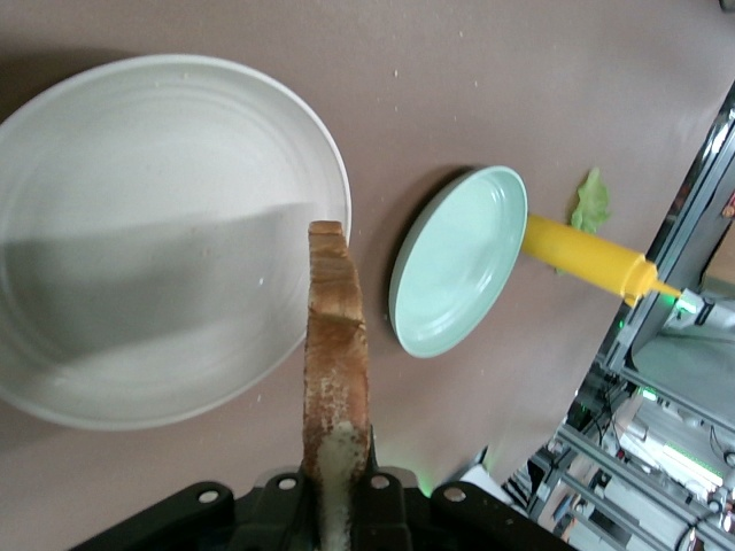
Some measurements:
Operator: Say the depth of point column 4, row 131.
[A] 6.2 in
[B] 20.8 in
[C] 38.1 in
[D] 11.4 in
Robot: [A] 6.2 in
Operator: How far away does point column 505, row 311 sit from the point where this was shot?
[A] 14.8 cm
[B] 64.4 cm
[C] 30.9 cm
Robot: [B] 64.4 cm
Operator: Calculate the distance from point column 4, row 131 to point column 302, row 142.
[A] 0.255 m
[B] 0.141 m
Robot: [B] 0.141 m
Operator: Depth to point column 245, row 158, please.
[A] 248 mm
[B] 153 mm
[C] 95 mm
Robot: [A] 248 mm
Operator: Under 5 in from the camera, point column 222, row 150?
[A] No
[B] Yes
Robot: [A] No
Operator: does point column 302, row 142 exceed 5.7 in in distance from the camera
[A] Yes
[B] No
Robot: [A] Yes
